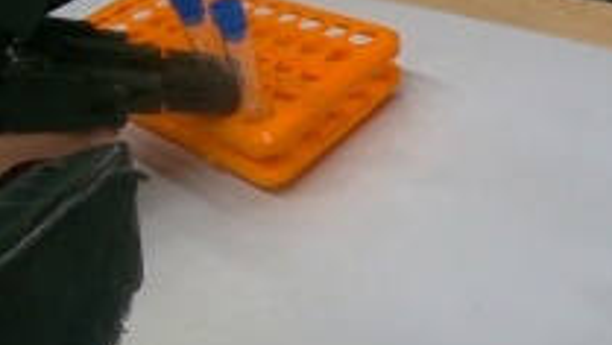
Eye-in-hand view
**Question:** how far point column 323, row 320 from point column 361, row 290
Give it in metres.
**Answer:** 0.02 metres

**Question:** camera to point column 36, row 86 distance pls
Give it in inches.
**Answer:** 12 inches

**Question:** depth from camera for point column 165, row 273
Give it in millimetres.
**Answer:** 346 millimetres

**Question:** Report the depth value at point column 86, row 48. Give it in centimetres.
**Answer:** 34 centimetres

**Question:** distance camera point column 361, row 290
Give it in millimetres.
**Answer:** 307 millimetres

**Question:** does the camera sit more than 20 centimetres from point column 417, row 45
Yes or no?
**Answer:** yes

